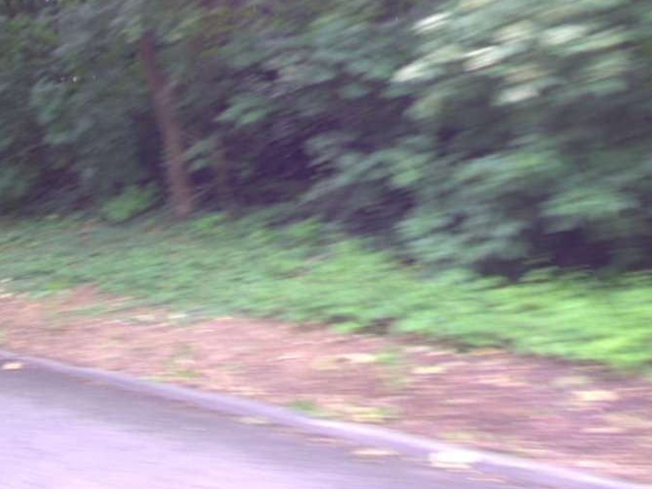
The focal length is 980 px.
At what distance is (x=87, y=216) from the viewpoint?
11245mm

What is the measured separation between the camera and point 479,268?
6795 millimetres

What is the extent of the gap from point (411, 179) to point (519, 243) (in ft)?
4.31

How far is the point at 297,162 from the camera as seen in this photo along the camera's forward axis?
38.6 feet

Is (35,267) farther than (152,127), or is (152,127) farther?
(152,127)

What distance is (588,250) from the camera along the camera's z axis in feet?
22.8

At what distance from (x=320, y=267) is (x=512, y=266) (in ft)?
5.25

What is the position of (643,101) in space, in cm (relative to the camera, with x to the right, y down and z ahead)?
(205, -89, 625)

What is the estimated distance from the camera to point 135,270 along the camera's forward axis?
8.26m

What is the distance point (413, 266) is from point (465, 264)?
2.50 feet

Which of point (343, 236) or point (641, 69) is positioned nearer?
point (641, 69)

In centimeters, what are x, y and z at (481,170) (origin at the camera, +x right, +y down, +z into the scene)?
(114, -53, 715)

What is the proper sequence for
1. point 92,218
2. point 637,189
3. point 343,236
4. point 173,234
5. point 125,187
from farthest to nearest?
point 125,187, point 92,218, point 173,234, point 343,236, point 637,189

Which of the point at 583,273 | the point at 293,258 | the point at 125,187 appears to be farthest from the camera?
the point at 125,187

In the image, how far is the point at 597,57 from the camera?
18.6 feet

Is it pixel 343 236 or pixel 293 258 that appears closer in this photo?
pixel 293 258

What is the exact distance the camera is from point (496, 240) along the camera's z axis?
6718 millimetres

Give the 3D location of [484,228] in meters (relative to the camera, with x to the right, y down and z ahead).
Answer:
(1.09, -0.11, 6.76)

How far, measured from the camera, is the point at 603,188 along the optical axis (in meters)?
6.02

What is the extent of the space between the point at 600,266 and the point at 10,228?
24.8 feet

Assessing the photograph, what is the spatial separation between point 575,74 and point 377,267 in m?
1.99

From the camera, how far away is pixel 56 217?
1165 cm

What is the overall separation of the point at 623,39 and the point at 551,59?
43cm
